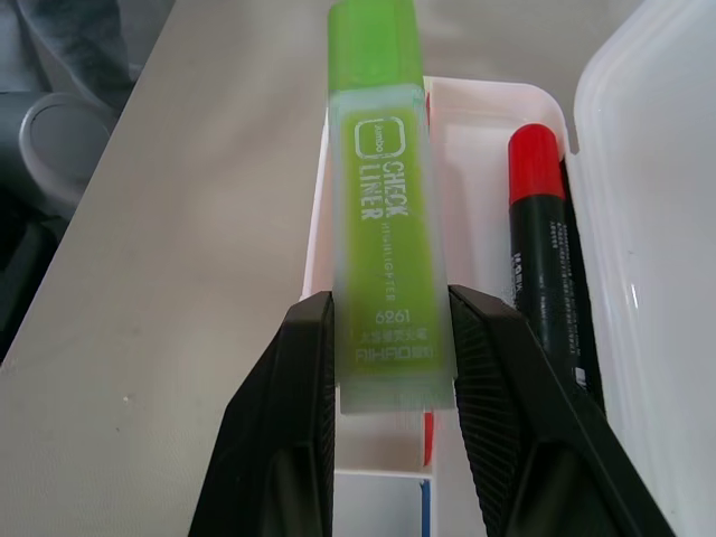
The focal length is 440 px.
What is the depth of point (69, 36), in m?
0.747
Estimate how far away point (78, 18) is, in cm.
77.1
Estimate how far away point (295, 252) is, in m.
0.165
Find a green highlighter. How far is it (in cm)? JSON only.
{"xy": [380, 213], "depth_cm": 9.9}
